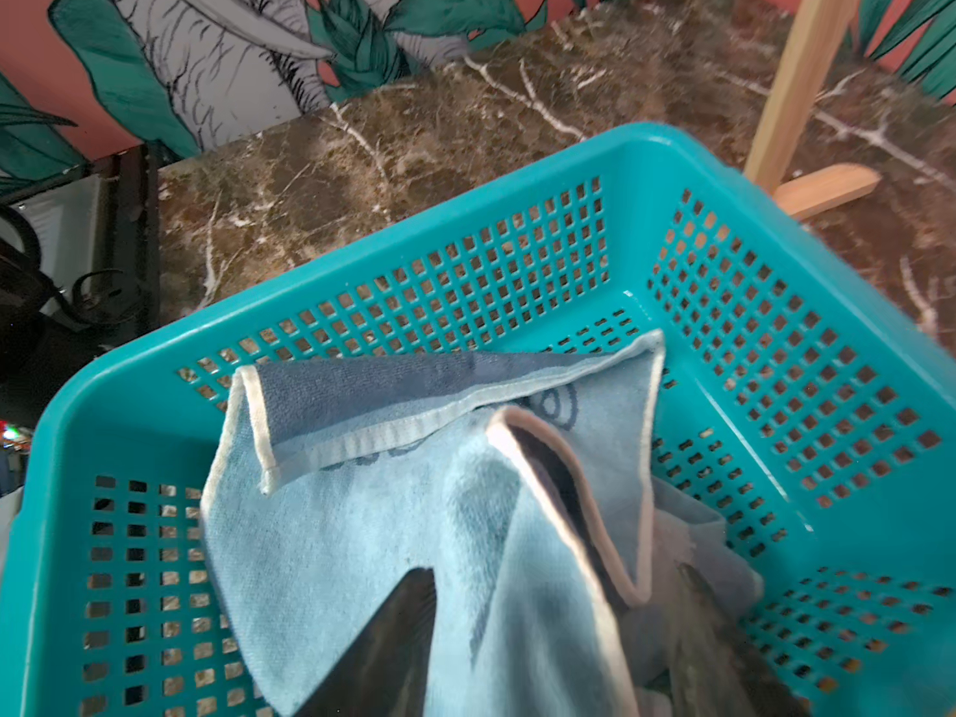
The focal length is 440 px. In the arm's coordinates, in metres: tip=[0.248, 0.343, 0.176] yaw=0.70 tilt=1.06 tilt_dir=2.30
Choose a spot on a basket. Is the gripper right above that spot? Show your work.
Basket: at (401, 233)
Spot straight below the gripper: (563, 628)
Error right in the picture ≈ -0.081 m
Error up in the picture ≈ 0.163 m
Picture right, in the arm's axes = (cos(yaw), sin(yaw)) = (cos(0.70), sin(0.70)) = (0.765, 0.644)
Picture up, in the arm's axes = (-sin(yaw), cos(yaw)) = (-0.644, 0.765)
Move = error right × picture right + error up × picture up = -0.081 × (0.765, 0.644) + 0.163 × (-0.644, 0.765) = (-0.167, 0.073) m
Goal = tip + move = (0.248, 0.343) + (-0.167, 0.073) = (0.081, 0.416) m
Length of the move = √((-0.167)² + 0.073²) = 0.182 m
Lined up (within 0.02 m)? 0.182 ≥ 0.02, so no
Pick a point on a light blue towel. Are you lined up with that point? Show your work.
Light blue towel: at (363, 533)
Spot straight below the gripper: (563, 628)
Error right in the picture ≈ -0.105 m
Error up in the picture ≈ 0.039 m
Picture right, in the arm's axes = (cos(yaw), sin(yaw)) = (cos(0.70), sin(0.70)) = (0.765, 0.644)
Picture up, in the arm's axes = (-sin(yaw), cos(yaw)) = (-0.644, 0.765)
Move = error right × picture right + error up × picture up = -0.105 × (0.765, 0.644) + 0.039 × (-0.644, 0.765) = (-0.105, -0.038) m
Goal = tip + move = (0.248, 0.343) + (-0.105, -0.038) = (0.143, 0.305) m
Length of the move = √((-0.105)² + (-0.038)²) = 0.112 m
Lined up (within 0.02 m)? 0.112 ≥ 0.02, so no
